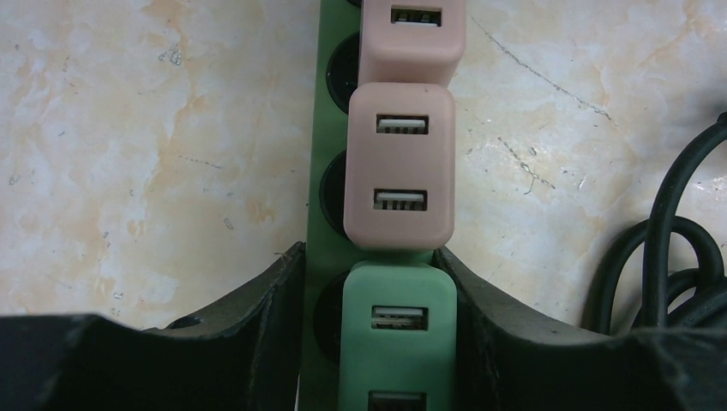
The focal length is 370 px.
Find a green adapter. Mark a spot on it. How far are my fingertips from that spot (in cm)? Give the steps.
Where the fingertips would meet: pixel (369, 253), depth ≈ 14.9 cm
Green adapter: pixel (399, 297), depth ≈ 8.1 cm
Forward = object depth - fingertip depth = 8.1 - 14.9 = -6.8 cm
Right of the fingertips ≈ 0.7 cm
Down from the fingertips ≈ 0.1 cm
Straight-line distance = √(forward² + right² + down²) = √((-6.8)² + 0.7² + 0.1²) = 6.8 cm
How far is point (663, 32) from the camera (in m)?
0.164
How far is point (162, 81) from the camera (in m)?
0.176
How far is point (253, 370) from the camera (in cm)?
6.7
